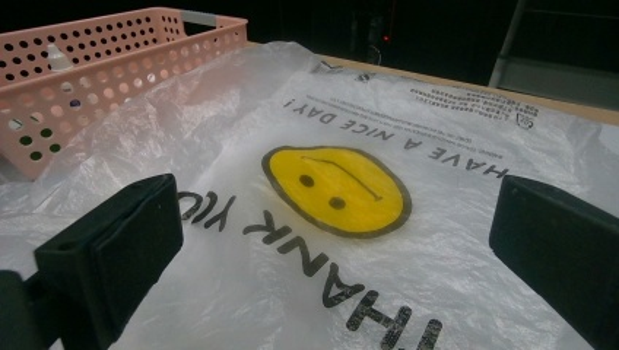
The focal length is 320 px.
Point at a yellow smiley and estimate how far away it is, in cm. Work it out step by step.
Position in the image: (332, 181)
Edge pixels: (277, 190), (408, 193)
Span in pixels = sqrt((408 - 277)^2 + (193 - 190)^2) = 131 px
Physical span: about 9.7 cm
Depth = focal length * physical span / span in pixels = 320 * 9.7 / 131 = 23.7 cm
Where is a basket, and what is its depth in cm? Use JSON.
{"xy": [82, 89], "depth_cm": 27.4}
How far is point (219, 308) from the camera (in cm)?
17.2
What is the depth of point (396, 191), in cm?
23.6
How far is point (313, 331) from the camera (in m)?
0.159
